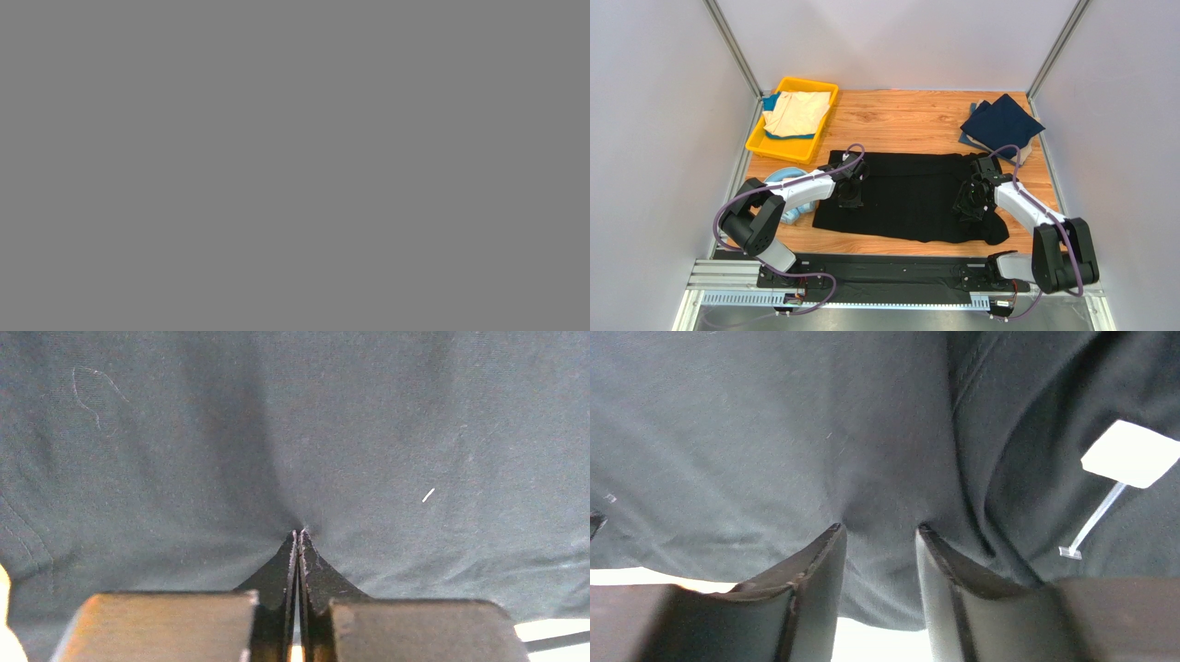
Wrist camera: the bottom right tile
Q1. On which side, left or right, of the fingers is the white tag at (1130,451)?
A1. right

